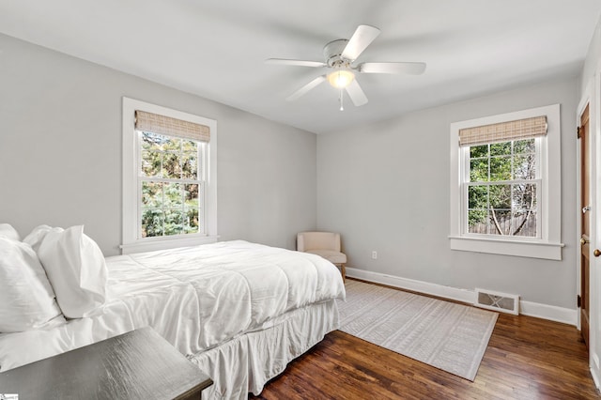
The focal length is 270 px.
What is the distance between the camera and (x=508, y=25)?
195cm

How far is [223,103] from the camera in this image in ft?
11.5

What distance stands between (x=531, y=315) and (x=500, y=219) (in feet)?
3.55

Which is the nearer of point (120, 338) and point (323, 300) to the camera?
point (120, 338)

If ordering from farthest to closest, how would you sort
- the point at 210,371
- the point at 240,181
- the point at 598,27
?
1. the point at 240,181
2. the point at 598,27
3. the point at 210,371

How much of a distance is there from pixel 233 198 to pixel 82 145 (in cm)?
168

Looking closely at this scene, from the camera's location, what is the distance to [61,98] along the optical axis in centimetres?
231

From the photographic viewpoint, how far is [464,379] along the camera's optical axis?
1.89 metres

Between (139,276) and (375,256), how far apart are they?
3299 mm

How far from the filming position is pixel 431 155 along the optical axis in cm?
363

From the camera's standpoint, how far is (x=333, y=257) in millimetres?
3982

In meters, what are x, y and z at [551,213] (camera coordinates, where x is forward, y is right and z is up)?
(2.83, 2.66, -0.14)

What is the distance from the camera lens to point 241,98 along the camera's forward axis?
10.8 feet

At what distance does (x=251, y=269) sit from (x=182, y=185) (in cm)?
176

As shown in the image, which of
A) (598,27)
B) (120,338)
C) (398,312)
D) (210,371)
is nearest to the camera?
(120,338)

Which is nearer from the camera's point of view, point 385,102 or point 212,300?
point 212,300

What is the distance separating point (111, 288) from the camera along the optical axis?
154cm

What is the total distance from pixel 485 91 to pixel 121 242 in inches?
168

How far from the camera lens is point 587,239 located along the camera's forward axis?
2.29 metres

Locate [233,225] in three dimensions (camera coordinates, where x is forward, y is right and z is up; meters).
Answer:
(3.62, -0.91, -0.35)

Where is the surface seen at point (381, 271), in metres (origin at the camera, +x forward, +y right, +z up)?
(4.09, 1.24, -1.10)

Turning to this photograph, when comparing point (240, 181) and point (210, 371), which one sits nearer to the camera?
point (210, 371)

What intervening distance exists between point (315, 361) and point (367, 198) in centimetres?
270
